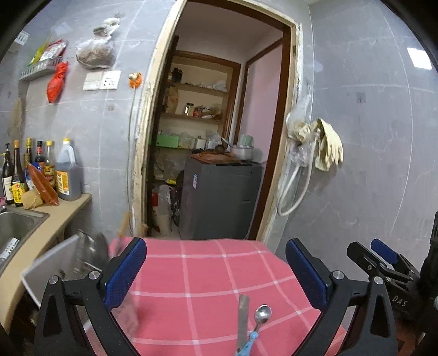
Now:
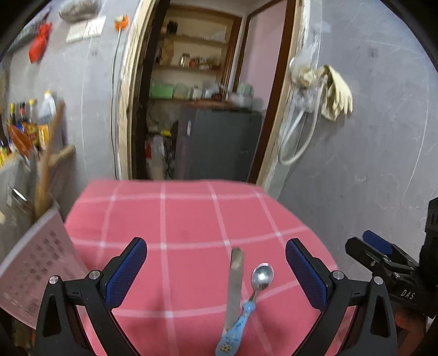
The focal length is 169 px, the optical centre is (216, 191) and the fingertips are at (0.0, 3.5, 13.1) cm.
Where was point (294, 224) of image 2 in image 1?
[288, 274]
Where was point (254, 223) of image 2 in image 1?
[256, 275]
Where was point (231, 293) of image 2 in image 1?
[240, 327]
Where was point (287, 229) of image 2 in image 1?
[283, 278]
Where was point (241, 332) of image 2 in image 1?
[249, 351]
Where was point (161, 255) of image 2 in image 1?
[185, 301]
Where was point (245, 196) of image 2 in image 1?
[249, 253]
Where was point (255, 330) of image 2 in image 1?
[260, 352]
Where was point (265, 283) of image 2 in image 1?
[265, 318]
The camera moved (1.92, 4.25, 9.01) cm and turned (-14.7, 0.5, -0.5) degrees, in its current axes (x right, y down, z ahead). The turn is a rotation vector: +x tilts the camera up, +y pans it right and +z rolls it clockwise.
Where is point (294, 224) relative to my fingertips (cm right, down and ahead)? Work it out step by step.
Match in image 1: (288, 274)
Lens distortion: too large to triangulate
Estimated depth ≈ 32.3 cm
Right of the camera ≈ 16.3 cm
Down from the camera ≈ 7.0 cm
From the fingertips = (right, down, depth) − fingertips = (16.3, 7.0, 32.3) − (0.0, 3.5, 13.1) = (16.3, 3.5, 19.2) cm
Between the fingers? no
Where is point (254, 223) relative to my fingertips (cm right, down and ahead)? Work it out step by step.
Match in image 1: (256, 275)
Lens distortion: too large to triangulate
Estimated depth ≈ 31.1 cm
Right of the camera ≈ 7.1 cm
Down from the camera ≈ 6.2 cm
From the fingertips = (right, down, depth) − fingertips = (7.1, 6.2, 31.1) − (0.0, 3.5, 13.1) = (7.1, 2.7, 18.0) cm
Between the fingers? no
